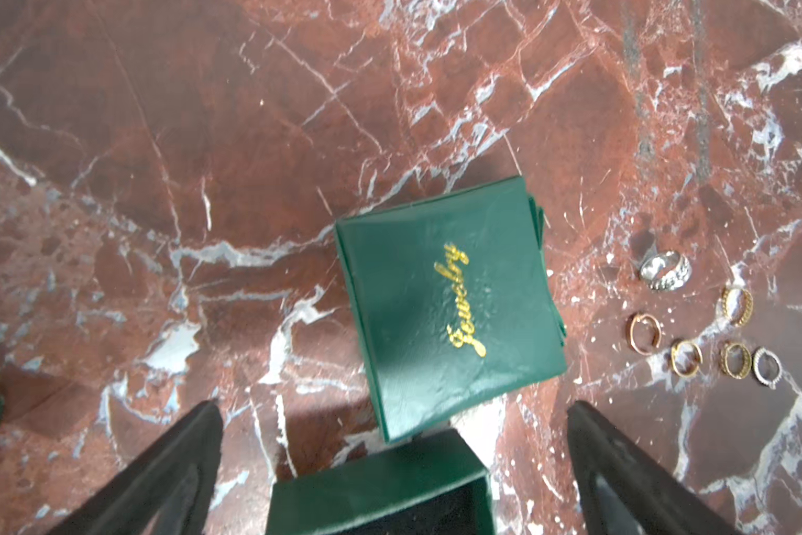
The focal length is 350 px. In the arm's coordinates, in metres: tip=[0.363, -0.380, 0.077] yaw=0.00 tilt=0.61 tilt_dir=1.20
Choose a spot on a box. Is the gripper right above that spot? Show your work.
Box: pixel (460, 325)
Where the gripper would land: (370, 372)
Error right in the image ≈ 0.037 m
Error up in the image ≈ 0.016 m
Image right, in the arm's axes = (cos(yaw), sin(yaw)) = (cos(0.00), sin(0.00)) = (1.000, 0.000)
Image up, in the arm's axes = (-sin(yaw), cos(yaw)) = (0.000, 1.000)
Move = error right × image right + error up × image up = 0.037 × (1.000, 0.000) + 0.016 × (0.000, 1.000) = (0.037, 0.016) m
Goal = tip + move = (0.363, -0.380) + (0.037, 0.016) = (0.400, -0.364) m
Distance to move = √(0.037² + 0.016²) = 0.040 m
Lined up (within 0.02 m)? 0.040 ≥ 0.02, so no
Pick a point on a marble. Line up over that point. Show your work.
Marble: pixel (177, 85)
Where the gripper would land: (370, 372)
Error right in the image ≈ -0.078 m
Error up in the image ≈ 0.109 m
Image right, in the arm's axes = (cos(yaw), sin(yaw)) = (cos(0.00), sin(0.00)) = (1.000, 0.000)
Image up, in the arm's axes = (-sin(yaw), cos(yaw)) = (0.000, 1.000)
Move = error right × image right + error up × image up = -0.078 × (1.000, 0.000) + 0.109 × (0.000, 1.000) = (-0.078, 0.109) m
Goal = tip + move = (0.363, -0.380) + (-0.078, 0.109) = (0.285, -0.271) m
Distance to move = √((-0.078)² + 0.109²) = 0.134 m
Lined up to begin with (within 0.02 m)? 0.134 ≥ 0.02, so no
